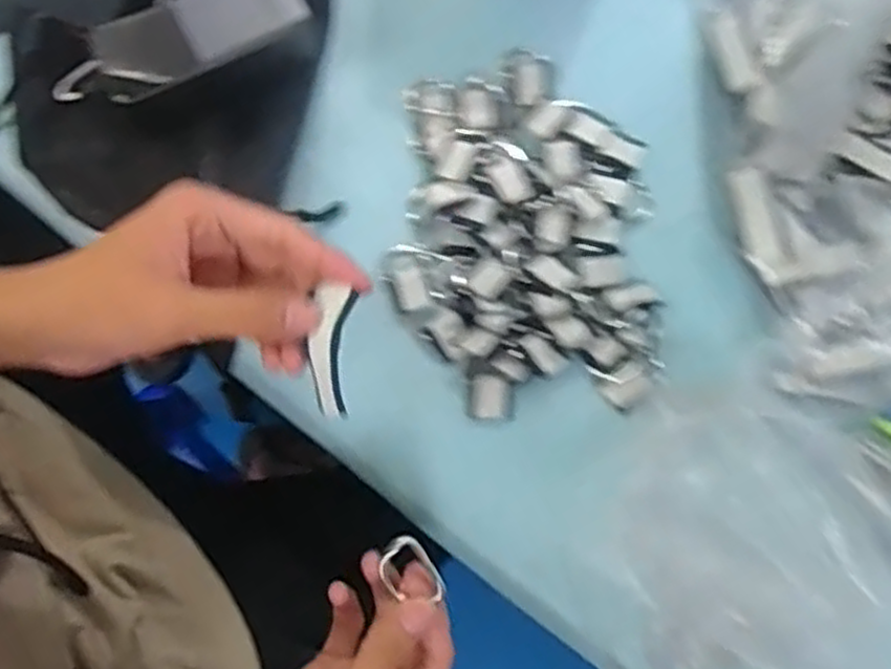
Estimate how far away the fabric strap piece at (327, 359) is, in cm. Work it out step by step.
Endpoints: (337, 284), (324, 414)
Physical span ~ 5.8 cm
Span in the image = sqrt((337 - 324)**2 + (414 - 284)**2) = 131 px
Focal length ~ 800 px
Distance = focal length * physical span / span in the image = 800 * 5.8 / 131 = 35.4 cm
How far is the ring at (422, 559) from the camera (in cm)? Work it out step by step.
Endpoints: (378, 572), (440, 573)
Physical span ~ 3.0 cm
Span in the image = sqrt((440 - 378)**2 + (573 - 572)**2) = 62 px
Distance = focal length * physical span / span in the image = 800 * 3.0 / 62 = 38.7 cm
